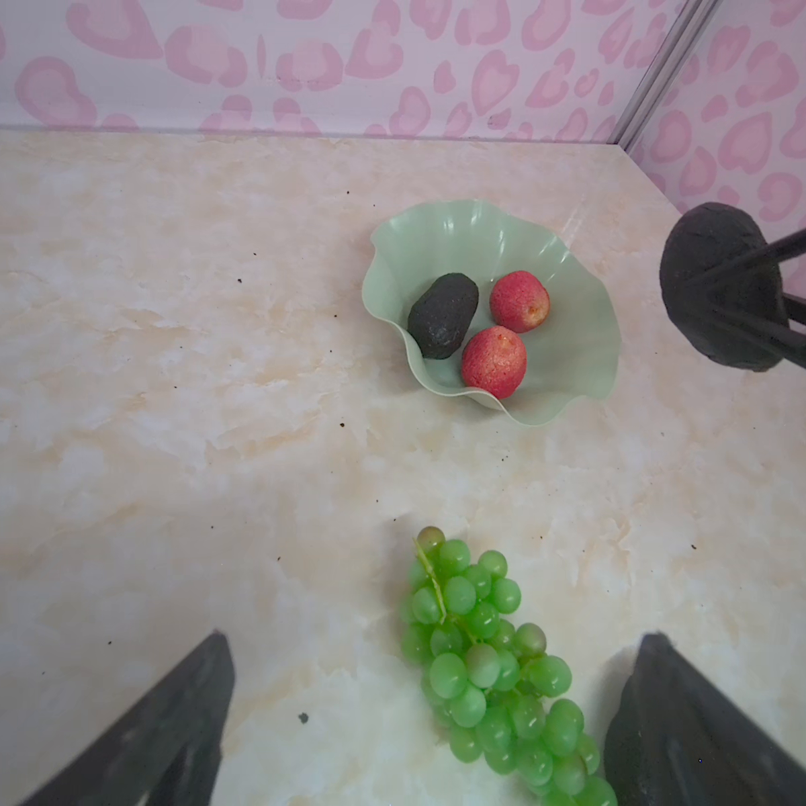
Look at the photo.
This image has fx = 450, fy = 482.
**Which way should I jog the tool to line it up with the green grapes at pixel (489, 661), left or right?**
right

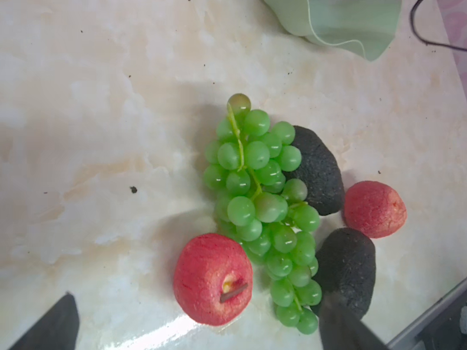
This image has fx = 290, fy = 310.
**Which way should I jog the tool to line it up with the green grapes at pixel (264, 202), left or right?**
right

